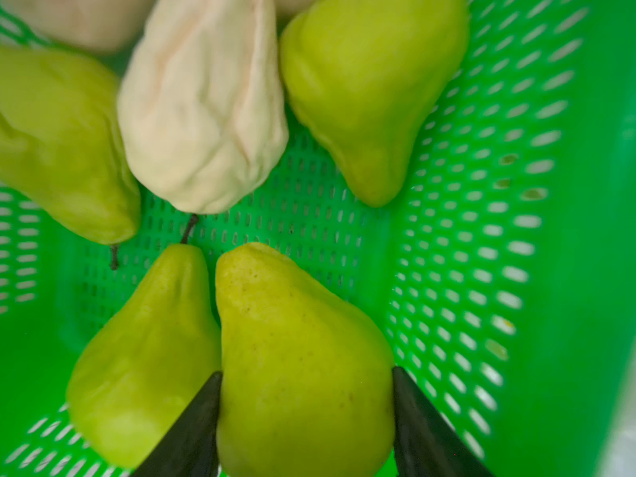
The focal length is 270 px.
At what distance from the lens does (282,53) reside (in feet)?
0.34

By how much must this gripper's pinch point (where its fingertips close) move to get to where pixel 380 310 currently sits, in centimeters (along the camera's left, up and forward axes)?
(-4.0, 1.1, 5.8)

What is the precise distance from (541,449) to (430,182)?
0.302 ft

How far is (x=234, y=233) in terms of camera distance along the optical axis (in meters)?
0.16

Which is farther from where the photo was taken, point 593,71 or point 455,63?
point 455,63

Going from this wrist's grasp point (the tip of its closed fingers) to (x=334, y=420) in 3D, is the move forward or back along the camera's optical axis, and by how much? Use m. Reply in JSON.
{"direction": "back", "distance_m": 0.023}

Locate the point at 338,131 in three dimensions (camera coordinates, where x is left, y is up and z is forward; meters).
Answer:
(-0.008, 0.041, 0.110)

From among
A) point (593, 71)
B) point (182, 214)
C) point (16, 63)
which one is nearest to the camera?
point (593, 71)

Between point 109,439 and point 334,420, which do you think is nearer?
point 334,420

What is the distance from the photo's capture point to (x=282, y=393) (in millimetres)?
74

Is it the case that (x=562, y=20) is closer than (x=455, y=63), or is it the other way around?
(x=562, y=20)

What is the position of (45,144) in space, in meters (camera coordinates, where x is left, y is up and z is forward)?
(0.108, 0.035, 0.099)

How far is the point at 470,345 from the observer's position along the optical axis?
0.310 feet

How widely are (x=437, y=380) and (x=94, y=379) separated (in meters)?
0.14

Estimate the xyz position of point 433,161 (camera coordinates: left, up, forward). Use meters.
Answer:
(-0.053, 0.033, 0.126)

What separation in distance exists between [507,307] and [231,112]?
10.7 centimetres

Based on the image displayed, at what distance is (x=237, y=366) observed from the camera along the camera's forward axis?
0.08 m

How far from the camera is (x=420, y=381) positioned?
11.7 cm

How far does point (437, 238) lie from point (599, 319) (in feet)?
0.20

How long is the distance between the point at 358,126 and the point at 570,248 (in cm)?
7.4

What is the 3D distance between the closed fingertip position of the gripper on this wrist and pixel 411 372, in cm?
5.5

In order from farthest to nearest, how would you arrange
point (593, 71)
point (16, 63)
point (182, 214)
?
1. point (182, 214)
2. point (16, 63)
3. point (593, 71)

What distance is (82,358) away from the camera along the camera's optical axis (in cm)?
11.2

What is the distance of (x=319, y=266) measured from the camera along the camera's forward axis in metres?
0.16

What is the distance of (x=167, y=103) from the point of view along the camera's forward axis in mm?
85

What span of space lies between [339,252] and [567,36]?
0.12 metres

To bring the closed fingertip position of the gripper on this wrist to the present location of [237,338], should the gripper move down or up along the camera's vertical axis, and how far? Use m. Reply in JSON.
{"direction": "up", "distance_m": 0.019}
